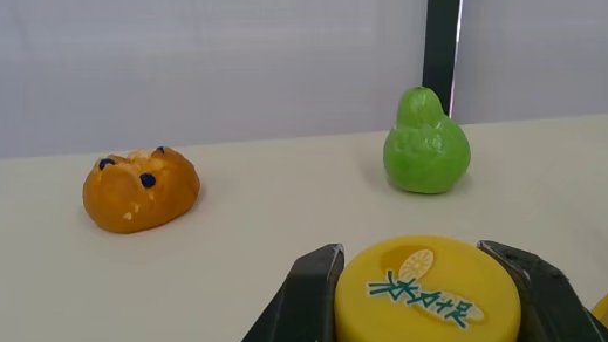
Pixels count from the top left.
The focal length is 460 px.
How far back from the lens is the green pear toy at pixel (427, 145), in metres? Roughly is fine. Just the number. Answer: 0.37
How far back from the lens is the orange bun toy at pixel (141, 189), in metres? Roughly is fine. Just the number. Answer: 0.34
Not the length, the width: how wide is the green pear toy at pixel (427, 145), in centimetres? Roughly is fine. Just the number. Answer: 7
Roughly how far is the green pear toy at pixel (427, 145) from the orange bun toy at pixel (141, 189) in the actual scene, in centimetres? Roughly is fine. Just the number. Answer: 22
